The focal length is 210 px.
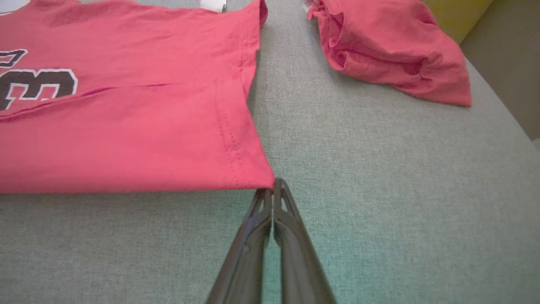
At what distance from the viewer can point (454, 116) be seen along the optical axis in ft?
0.62

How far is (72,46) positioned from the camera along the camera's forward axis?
184 millimetres

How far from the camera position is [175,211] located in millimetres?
132

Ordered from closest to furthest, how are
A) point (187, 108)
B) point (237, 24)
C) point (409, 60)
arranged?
point (187, 108), point (409, 60), point (237, 24)

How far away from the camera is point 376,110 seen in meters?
0.18

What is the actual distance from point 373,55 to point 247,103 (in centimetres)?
11.7

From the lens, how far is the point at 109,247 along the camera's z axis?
121mm

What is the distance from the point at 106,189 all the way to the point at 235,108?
3.63 inches

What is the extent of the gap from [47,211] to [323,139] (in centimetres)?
19.3

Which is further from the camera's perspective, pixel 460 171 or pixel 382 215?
pixel 460 171

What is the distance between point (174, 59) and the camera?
0.18 meters

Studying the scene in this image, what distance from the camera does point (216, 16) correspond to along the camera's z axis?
0.728ft

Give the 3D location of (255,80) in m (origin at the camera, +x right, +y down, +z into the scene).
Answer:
(-0.013, -0.078, 0.184)

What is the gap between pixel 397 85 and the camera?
0.635ft

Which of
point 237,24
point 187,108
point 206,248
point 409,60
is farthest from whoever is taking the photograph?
point 237,24

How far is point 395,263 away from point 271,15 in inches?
11.08

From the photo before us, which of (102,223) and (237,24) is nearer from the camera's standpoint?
(102,223)

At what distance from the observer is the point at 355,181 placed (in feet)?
0.49

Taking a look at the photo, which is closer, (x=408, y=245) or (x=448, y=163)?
(x=408, y=245)

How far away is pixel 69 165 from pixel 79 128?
0.03 meters

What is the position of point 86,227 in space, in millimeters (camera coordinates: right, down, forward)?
(-114, 37, 124)

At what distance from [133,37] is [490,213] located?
1.134ft

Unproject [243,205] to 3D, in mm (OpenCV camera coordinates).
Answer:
(-18, 24, 136)
